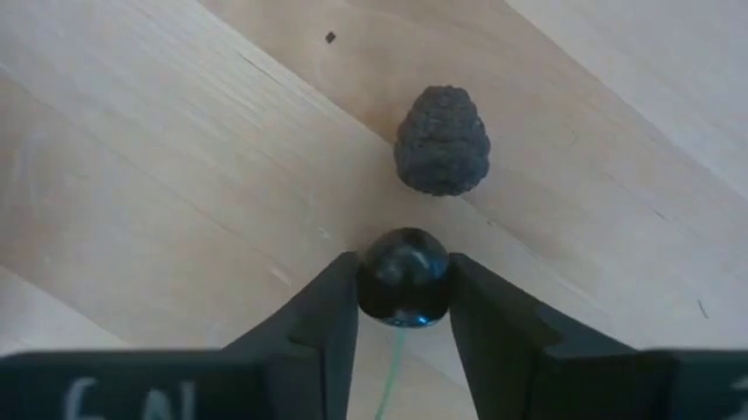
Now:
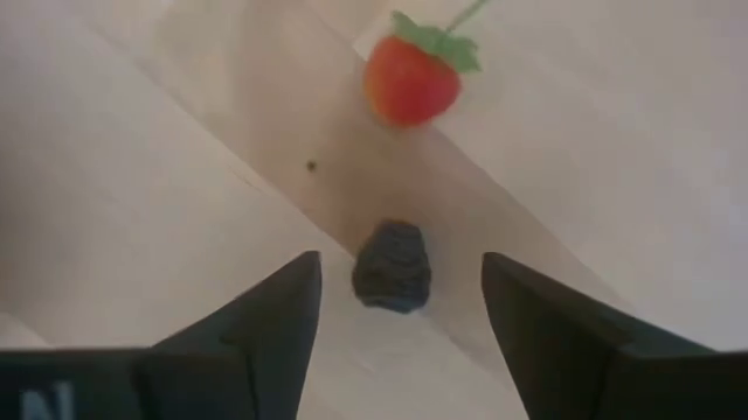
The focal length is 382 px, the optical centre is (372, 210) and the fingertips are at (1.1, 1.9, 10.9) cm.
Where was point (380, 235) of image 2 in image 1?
[425, 99]
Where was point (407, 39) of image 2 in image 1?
out of view
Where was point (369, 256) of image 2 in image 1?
[418, 121]
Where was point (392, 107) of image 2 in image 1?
out of view
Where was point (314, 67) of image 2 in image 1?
out of view
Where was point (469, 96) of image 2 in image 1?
out of view
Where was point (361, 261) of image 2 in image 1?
[406, 135]
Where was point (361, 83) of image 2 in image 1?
out of view
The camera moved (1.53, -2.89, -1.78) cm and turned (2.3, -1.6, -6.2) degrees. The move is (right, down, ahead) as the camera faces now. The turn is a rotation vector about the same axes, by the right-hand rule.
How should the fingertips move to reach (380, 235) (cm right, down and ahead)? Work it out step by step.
In image 1: (425, 99)
Lens distortion: small
Corrected for the turn = (425, 99) rotated by (-2.3, 1.6, 6.2) degrees = (446, 122)
Parallax in y = 122 - 235 = -113 px
Pixels from centre = 122 - 210 = -88 px
Depth = (focal length * move down - pixels from centre * move ahead) / parallax = (382 * (-2.89) - (-88) * (-1.78)) / (-113) = (-1103.98 - 156.64) / (-113) = -1260.62 / (-113) = 11.2 cm
Right of the camera = (x - centre x) * depth / focal length = (380 - 372) * 11.2 / 382 = 0.2 cm
Down from the camera = (y - centre y) * depth / focal length = (235 - 210) * 11.2 / 382 = 0.7 cm
Offset = (right, down, depth) - fingertips = (0.2, 0.7, 11.2) - (1.1, 1.9, 10.9) = (-0.9, -1.2, 0.3) cm
Between the fingers? maybe
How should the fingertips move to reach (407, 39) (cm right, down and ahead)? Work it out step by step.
In image 1: out of view, so can't triangulate
Depth: about 10.1 cm
Right of the camera = (x - centre x) * depth / focal length = (407 - 372) * 10.1 / 382 = 0.9 cm
Down from the camera = (y - centre y) * depth / focal length = (39 - 210) * 10.1 / 382 = -4.5 cm
Offset = (right, down, depth) - fingertips = (0.9, -4.5, 10.1) - (1.1, 1.9, 10.9) = (-0.2, -6.4, -0.8) cm
Between the fingers? no
